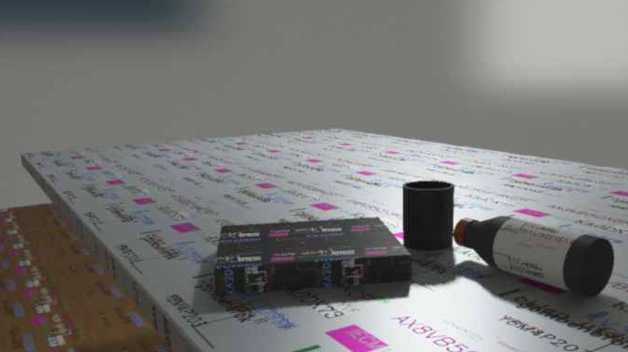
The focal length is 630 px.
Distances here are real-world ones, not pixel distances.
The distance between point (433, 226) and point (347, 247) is 11.2 cm.
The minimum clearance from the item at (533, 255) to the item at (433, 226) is 2.8 cm.
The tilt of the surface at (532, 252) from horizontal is 73°.
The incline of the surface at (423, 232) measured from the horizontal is 89°.
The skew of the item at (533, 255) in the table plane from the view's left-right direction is 57°.
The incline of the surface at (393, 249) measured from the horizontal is 0°.
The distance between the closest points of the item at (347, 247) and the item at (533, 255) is 5.8 cm.
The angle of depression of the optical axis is 10°.
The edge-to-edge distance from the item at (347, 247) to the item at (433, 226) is 2.0 cm.
